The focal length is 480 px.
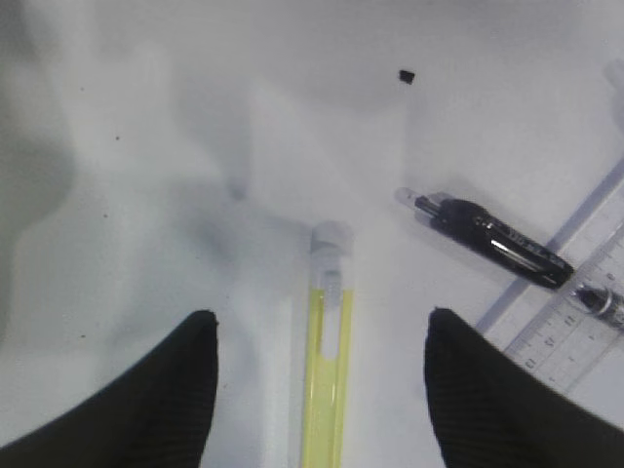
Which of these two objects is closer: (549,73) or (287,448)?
(549,73)

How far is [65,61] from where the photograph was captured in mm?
156

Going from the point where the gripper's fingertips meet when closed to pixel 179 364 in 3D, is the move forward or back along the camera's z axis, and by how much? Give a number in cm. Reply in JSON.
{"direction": "back", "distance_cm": 2.9}

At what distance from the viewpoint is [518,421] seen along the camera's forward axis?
7.2cm

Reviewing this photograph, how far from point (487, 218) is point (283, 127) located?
75 mm

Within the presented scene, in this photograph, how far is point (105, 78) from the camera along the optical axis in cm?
15.8

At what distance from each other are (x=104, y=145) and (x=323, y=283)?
0.09 meters

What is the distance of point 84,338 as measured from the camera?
6.93 inches

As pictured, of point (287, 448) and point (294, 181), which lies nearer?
point (294, 181)

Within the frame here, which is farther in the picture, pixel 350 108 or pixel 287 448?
pixel 287 448

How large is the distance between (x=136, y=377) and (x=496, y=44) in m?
0.15

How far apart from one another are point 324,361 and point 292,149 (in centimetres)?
7.9

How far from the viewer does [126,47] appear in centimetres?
15.6

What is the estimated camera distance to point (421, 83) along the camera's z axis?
0.16m

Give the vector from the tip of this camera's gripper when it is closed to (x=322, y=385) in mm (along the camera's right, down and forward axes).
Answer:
(1, 31, 60)

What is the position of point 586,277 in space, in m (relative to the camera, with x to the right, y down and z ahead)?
(0.096, 0.021, 0.170)

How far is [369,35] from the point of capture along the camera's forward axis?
0.16 m

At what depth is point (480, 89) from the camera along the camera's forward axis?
163mm

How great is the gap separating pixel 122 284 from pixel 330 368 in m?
0.08

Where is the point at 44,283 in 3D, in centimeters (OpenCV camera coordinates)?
(-9.5, 2.3, 17.1)

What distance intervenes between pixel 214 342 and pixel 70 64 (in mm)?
104

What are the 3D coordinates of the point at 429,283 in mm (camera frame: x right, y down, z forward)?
(43, 24, 176)

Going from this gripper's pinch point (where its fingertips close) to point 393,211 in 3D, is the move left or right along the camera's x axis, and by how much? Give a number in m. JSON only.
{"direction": "right", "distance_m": 0.026}

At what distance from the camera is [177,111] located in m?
0.16

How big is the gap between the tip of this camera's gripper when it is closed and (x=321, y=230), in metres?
0.06
